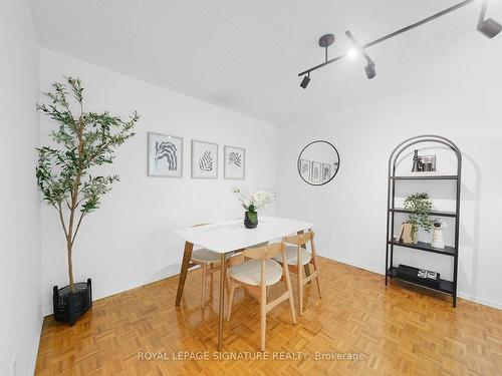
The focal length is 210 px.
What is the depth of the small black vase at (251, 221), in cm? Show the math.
Opposite edges: (250, 211), (250, 228)
Actual size ≈ 19.6 cm
Size in the image = 228 − 211 = 17 px
Distance from the camera = focal length × actual size ÷ size in the image = 210 × 19.6 ÷ 17 = 242.1 cm
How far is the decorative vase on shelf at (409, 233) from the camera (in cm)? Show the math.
Opposite edges: (408, 222), (408, 244)
Actual size ≈ 26.8 cm
Size in the image = 244 − 222 = 22 px
Distance from the camera = focal length × actual size ÷ size in the image = 210 × 26.8 ÷ 22 = 255.8 cm
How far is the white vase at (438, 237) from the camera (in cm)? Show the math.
Opposite edges: (440, 222), (437, 248)
Actual size ≈ 30.9 cm
Size in the image = √((440 − 437)² + (248 − 222)²) = 26 px
Distance from the camera = focal length × actual size ÷ size in the image = 210 × 30.9 ÷ 26 = 249.6 cm
